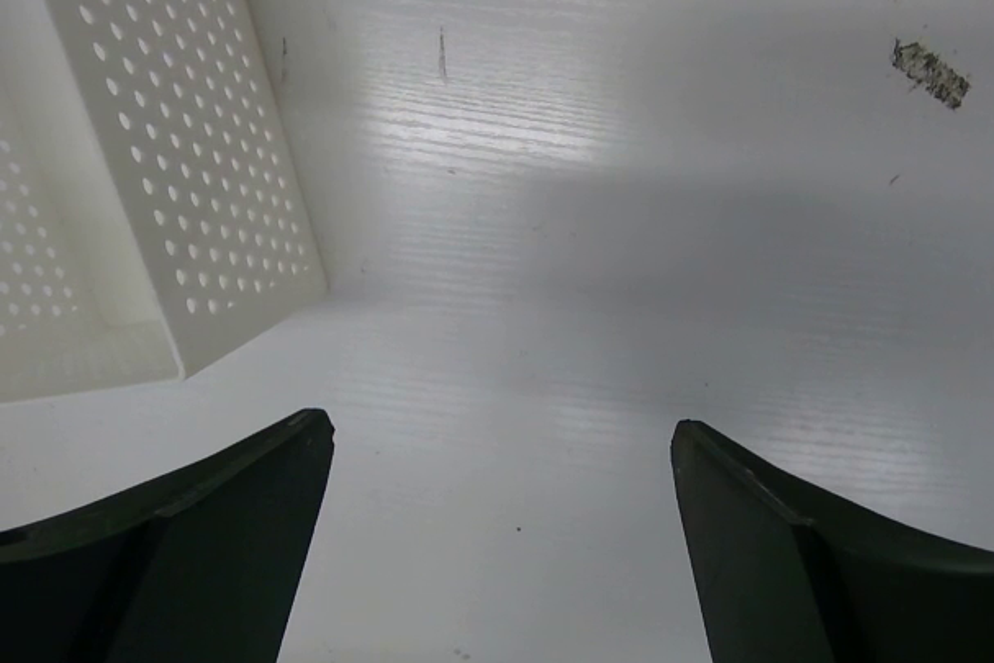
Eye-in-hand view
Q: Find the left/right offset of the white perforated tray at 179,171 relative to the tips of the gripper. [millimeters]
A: Best guess: 103 millimeters to the left.
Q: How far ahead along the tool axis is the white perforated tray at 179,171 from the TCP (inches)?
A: Roughly 3.5 inches.
